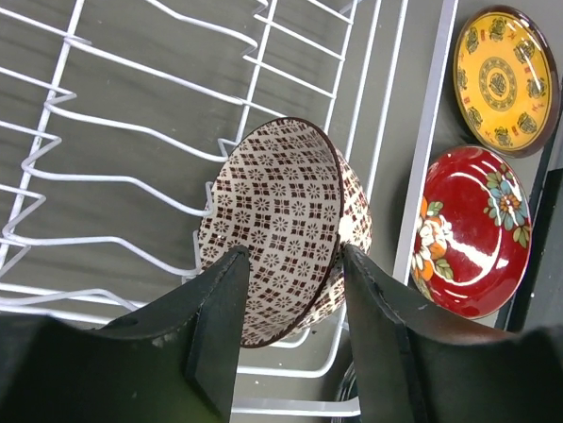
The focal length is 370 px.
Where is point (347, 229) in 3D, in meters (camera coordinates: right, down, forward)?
(0.027, 0.008, 0.151)

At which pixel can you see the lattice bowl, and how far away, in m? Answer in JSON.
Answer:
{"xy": [278, 207], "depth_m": 0.212}

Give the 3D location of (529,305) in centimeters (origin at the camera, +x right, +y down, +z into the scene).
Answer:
(26.4, 10.0, 38.1)

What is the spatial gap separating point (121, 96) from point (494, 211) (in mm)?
343

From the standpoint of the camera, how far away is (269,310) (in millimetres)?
182

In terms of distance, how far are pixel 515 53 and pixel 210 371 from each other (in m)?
0.44

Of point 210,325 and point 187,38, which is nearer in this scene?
point 210,325

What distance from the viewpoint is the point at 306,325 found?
6.37 inches

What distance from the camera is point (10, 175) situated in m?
0.21

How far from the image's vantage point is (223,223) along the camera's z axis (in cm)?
22.6

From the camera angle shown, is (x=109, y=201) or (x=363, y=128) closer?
(x=109, y=201)

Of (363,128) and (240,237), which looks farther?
(363,128)

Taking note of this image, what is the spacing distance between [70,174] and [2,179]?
0.03 metres

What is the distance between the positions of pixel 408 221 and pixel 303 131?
71 millimetres

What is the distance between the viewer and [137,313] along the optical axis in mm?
85

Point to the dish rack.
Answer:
(430, 122)

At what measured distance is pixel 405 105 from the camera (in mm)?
324

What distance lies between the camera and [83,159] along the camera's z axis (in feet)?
0.75

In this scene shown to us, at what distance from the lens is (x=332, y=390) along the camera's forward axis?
0.29m
